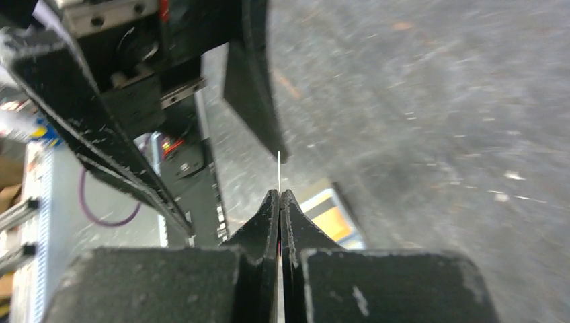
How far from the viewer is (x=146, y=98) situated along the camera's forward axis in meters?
0.182

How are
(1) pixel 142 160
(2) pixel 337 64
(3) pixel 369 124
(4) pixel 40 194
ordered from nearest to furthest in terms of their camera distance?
(1) pixel 142 160, (3) pixel 369 124, (2) pixel 337 64, (4) pixel 40 194

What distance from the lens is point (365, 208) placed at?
13.77 inches

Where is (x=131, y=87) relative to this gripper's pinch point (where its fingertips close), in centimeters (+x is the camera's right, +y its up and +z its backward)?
(-8.6, 6.0, -1.8)

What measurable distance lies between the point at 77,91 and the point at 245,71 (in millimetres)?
96

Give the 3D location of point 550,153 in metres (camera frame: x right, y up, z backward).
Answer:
(0.263, 0.009, -0.283)

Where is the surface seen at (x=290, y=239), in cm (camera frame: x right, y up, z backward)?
(0.2, -2.2, -8.5)

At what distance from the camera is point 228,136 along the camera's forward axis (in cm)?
47.7

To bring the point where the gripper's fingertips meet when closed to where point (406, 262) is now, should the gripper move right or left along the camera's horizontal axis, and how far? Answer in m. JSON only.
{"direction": "right", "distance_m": 0.016}

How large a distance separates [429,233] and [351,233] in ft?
0.275

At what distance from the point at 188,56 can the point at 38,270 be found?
0.710 metres

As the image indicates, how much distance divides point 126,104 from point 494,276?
0.349m

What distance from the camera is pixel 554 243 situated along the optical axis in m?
0.266

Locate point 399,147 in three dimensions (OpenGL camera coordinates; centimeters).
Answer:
(14.0, 1.8, -34.9)

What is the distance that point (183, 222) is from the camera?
171 millimetres

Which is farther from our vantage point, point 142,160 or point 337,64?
point 337,64

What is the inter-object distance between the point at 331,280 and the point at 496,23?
1.393 feet

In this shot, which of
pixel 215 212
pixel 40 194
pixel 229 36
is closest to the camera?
pixel 229 36

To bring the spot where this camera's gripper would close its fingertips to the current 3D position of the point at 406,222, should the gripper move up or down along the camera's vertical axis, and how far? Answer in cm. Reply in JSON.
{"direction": "down", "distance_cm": 5.1}

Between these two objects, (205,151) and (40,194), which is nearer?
(205,151)

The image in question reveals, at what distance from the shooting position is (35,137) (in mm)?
664

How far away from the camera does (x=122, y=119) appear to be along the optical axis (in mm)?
180

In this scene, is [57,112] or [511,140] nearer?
[57,112]

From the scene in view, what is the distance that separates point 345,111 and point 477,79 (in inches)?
6.09

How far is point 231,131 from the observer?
0.476m

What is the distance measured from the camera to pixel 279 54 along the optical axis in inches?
18.48

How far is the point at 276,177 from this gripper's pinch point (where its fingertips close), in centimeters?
26.7
